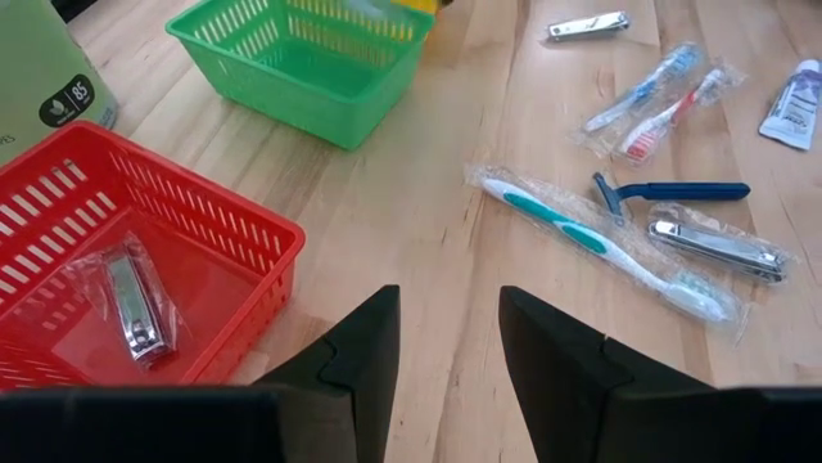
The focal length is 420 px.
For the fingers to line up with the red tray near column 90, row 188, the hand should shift 19 centimetres to the left.
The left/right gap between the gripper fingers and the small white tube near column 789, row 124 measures 30 centimetres to the right.
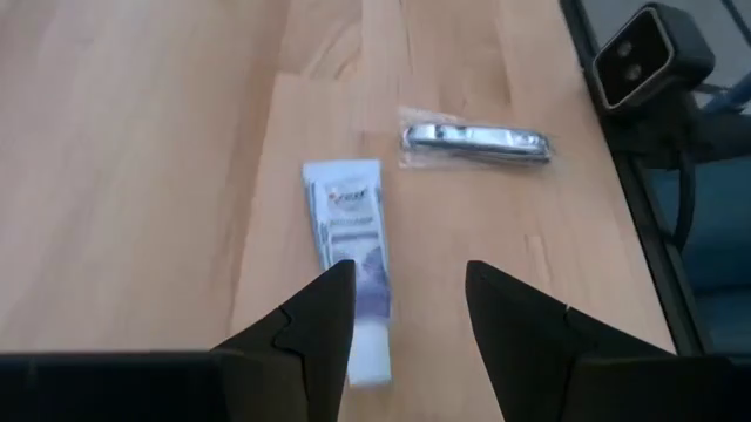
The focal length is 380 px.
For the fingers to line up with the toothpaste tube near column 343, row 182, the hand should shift 3 centimetres to the left.
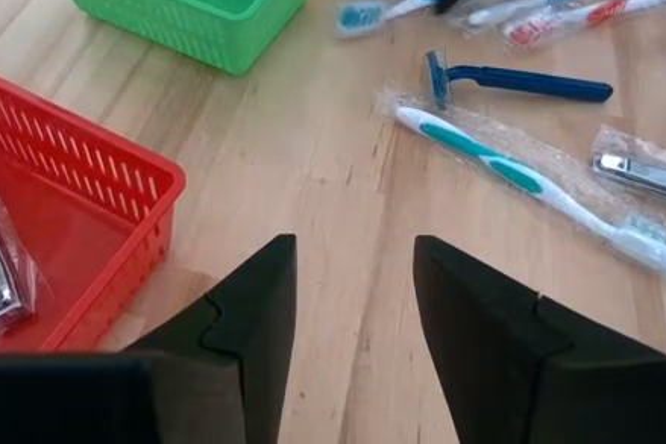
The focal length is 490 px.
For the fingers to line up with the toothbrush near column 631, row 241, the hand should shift 15 centimetres to the right.
